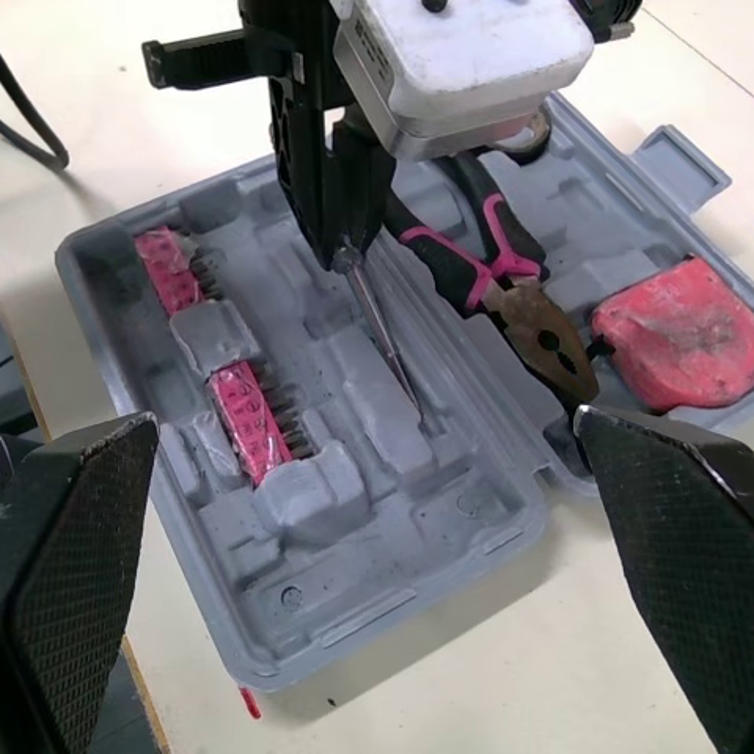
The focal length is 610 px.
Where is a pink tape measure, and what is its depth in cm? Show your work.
Position in the image: (676, 324)
Endpoints: (644, 280), (729, 404)
Apparent size = √((729 - 644)² + (404 - 280)²) = 150 px
Physical size ≈ 5.8 cm
Depth = focal length · physical size / apparent size = 610 · 5.8 / 150 = 23.6 cm
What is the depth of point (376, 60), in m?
0.114
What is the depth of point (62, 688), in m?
0.064
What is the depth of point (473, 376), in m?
0.234
